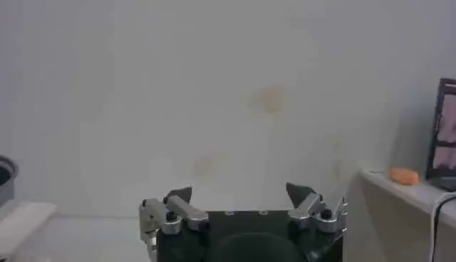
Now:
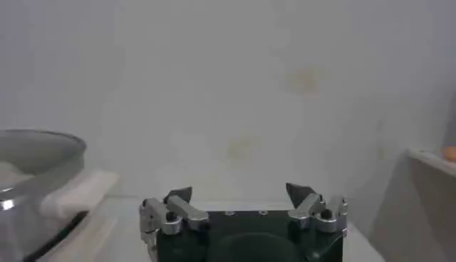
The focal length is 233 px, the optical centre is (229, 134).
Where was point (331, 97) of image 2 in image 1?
[292, 119]
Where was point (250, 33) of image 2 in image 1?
[216, 53]
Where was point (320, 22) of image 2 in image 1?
[283, 48]
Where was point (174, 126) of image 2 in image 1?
[134, 142]
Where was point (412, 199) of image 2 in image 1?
[363, 216]
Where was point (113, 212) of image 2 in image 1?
[59, 236]
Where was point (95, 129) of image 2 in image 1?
[44, 143]
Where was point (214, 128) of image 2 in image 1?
[176, 145]
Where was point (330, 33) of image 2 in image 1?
[292, 59]
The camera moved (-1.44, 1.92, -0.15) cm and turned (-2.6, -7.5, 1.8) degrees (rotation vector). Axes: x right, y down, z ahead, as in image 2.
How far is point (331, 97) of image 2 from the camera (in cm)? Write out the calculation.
Same point in image 1: (292, 119)
Lens distortion: small
Without the rotation = (292, 119) rotated by (2.6, 7.5, -1.8) degrees = (326, 105)
Parallax in y = 105 - 97 = 8 px, too small to triangulate
Depth ~ 56.9 cm
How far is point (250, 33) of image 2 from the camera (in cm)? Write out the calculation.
Same point in image 1: (216, 53)
Lens distortion: small
Without the rotation = (216, 53) rotated by (2.6, 7.5, -1.8) degrees = (244, 41)
Parallax in y = 41 - 33 = 8 px, too small to triangulate
Depth ~ 53.2 cm
